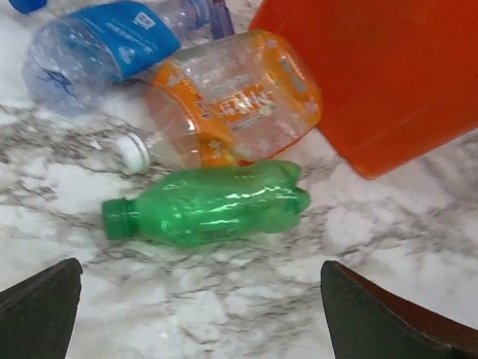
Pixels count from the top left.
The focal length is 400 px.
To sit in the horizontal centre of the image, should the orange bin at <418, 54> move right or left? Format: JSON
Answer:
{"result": "left"}
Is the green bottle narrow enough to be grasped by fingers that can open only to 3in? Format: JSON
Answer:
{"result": true}
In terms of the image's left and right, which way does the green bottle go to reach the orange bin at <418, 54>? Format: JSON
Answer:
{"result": "right"}
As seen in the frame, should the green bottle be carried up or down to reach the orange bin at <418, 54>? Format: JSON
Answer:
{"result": "up"}
